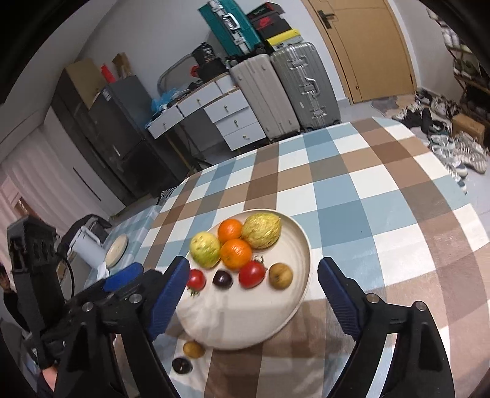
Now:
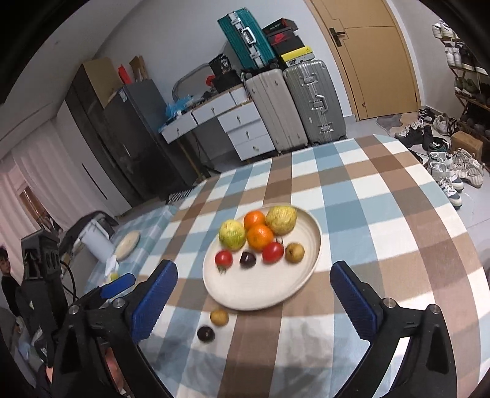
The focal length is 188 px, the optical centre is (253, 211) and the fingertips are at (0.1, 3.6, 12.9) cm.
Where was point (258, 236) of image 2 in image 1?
[231, 255]
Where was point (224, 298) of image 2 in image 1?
[197, 330]
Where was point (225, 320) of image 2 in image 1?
[201, 352]
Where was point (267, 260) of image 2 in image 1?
[245, 284]
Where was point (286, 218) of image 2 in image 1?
[267, 230]
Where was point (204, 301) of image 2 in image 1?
[179, 327]
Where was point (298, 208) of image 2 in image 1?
[282, 215]
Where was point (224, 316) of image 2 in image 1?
[199, 348]
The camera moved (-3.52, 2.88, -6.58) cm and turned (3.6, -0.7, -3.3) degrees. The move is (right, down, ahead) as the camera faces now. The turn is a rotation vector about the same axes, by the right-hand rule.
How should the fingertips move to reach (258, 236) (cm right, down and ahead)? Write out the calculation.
In image 1: (231, 255)
Lens distortion: small
With the camera's turn undone = (231, 255) rotated by (-3.6, 0.7, 3.3) degrees = (230, 266)
Parallax in y = 266 - 236 = 30 px
Pixels from centre = 266 - 211 = 55 px
Depth = (focal length * move down - pixels from centre * move ahead) / parallax = (188 * 2.88 - 55 * (-6.58)) / 30 = (541.44 - (-361.9)) / 30 = 903.34 / 30 = 30.1 cm
Right of the camera = (x - centre x) * depth / focal length = (258 - 253) * 30.1 / 188 = 0.8 cm
Down from the camera = (y - centre y) * depth / focal length = (236 - 211) * 30.1 / 188 = 4.0 cm
From the fingertips = (right, down, depth) - fingertips = (0.8, 4.0, 30.1) - (0.1, 3.6, 12.9) = (0.7, 0.4, 17.2) cm
Between the fingers? no
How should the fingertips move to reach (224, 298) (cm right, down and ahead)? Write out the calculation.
In image 1: (197, 330)
Lens distortion: too large to triangulate
Estimated depth ~ 25.9 cm
Right of the camera ~ -4.3 cm
Down from the camera ~ 13.1 cm
From the fingertips = (right, down, depth) - fingertips = (-4.3, 13.1, 25.9) - (0.1, 3.6, 12.9) = (-4.4, 9.5, 13.0) cm
Between the fingers? no
